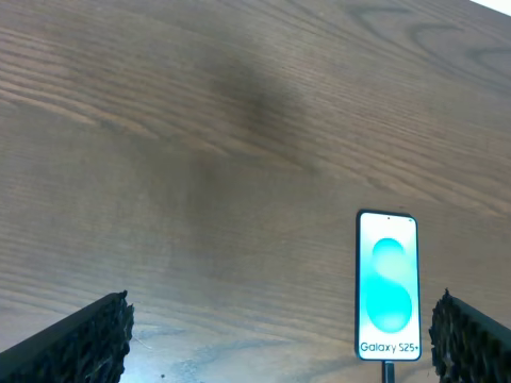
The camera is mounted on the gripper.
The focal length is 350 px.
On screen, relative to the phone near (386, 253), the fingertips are lower.
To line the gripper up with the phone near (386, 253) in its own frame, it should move 11 centimeters right and 16 centimeters down.
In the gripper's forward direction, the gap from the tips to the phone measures 25 centimeters.
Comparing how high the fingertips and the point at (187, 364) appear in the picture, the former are higher.
